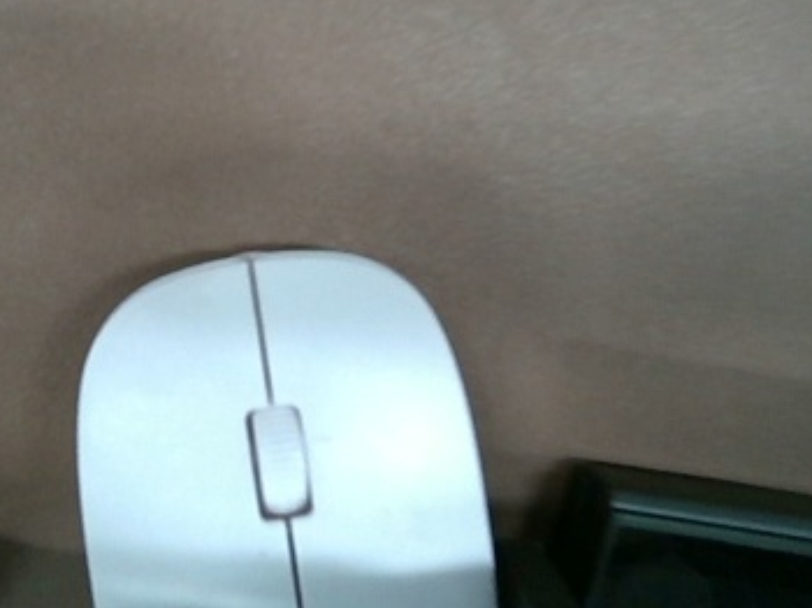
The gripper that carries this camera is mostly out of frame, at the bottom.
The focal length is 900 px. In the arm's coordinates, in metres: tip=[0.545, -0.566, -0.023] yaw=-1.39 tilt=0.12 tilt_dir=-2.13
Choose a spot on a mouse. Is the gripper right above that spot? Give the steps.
Mouse: pixel (279, 541)
Going straight down, the gripper lands at: (229, 589)
Offset right in the picture ~ 0.006 m
Offset up in the picture ~ 0.029 m
Picture right, in the arm's axes = (cos(yaw), sin(yaw)) = (cos(-1.39), sin(-1.39)) = (0.180, -0.984)
Picture up, in the arm's axes = (-sin(yaw), cos(yaw)) = (0.984, 0.180)
Move = offset right * picture right + offset up * picture up = 0.006 * (0.180, -0.984) + 0.029 * (0.984, 0.180) = (0.030, -0.001) m
Goal = tip + move = (0.545, -0.566) + (0.030, -0.001) = (0.575, -0.567) m
Length of the move = sqrt(0.030**2 + (-0.001)**2) = 0.030 m
Lined up (within 0.02 m)? 0.030 >= 0.02, so no
